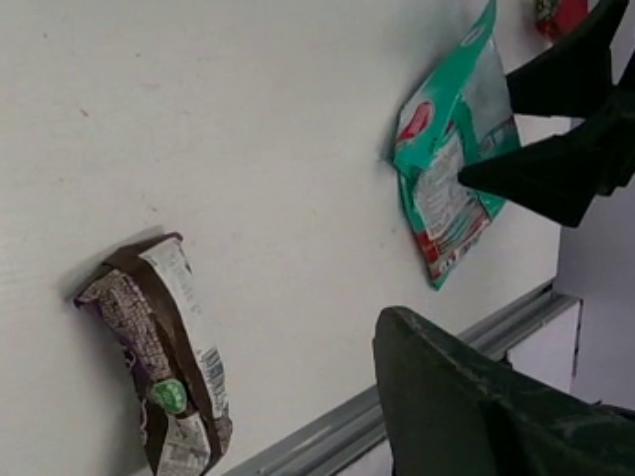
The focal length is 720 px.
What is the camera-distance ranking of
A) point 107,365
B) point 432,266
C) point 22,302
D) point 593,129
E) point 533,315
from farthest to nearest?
point 533,315 → point 432,266 → point 593,129 → point 107,365 → point 22,302

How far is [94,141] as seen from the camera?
0.29 metres

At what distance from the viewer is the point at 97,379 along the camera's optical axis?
1.006 ft

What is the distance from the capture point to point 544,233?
0.74 metres

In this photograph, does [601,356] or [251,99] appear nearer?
[251,99]

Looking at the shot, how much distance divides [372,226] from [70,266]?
23.4 cm

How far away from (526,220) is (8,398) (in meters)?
0.53

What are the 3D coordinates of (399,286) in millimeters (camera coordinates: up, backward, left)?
(-34, -518, -55)

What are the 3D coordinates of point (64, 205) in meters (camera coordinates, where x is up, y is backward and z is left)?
(0.013, -0.279, 0.102)

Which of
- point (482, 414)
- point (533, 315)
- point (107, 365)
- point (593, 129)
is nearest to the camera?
point (482, 414)

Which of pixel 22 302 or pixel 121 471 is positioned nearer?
pixel 22 302

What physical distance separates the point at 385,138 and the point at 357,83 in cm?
4.9

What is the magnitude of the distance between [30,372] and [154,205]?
91 mm

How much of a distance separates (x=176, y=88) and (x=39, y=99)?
73 millimetres

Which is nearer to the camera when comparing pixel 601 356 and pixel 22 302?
pixel 22 302

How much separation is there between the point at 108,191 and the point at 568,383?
2.299 ft

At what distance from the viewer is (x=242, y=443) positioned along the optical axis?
399 millimetres

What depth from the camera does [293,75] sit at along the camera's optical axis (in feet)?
1.27

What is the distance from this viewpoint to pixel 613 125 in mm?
431

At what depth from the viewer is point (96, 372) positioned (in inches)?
12.02

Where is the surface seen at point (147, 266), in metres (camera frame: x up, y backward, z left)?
(-0.012, -0.296, 0.072)

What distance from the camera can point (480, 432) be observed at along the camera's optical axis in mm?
97

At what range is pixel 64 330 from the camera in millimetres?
288
